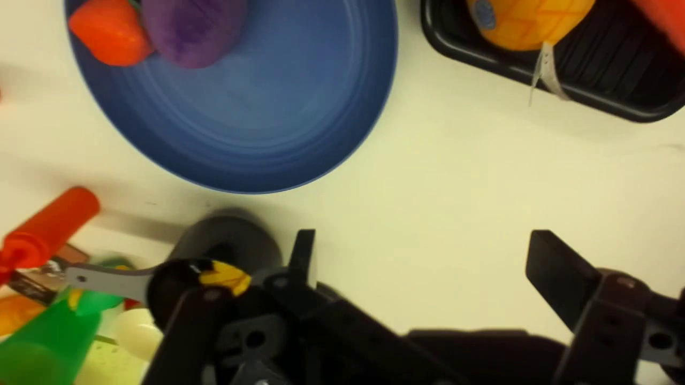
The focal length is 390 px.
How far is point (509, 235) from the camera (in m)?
0.418
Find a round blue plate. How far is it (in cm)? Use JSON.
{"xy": [250, 123], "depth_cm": 36.1}
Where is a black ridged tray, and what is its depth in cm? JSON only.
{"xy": [619, 60], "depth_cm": 33.6}
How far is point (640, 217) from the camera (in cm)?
40.9
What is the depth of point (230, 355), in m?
0.108
